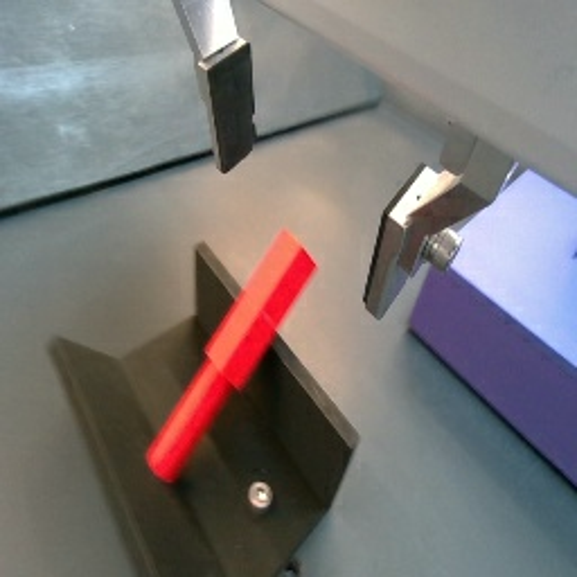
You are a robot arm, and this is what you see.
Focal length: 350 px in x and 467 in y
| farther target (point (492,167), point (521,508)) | point (521,508) |
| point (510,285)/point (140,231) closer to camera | point (510,285) |
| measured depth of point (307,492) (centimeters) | 17.3 |
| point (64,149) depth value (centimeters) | 28.6 |
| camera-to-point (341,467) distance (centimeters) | 15.3 |
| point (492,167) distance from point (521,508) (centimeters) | 17.4 |
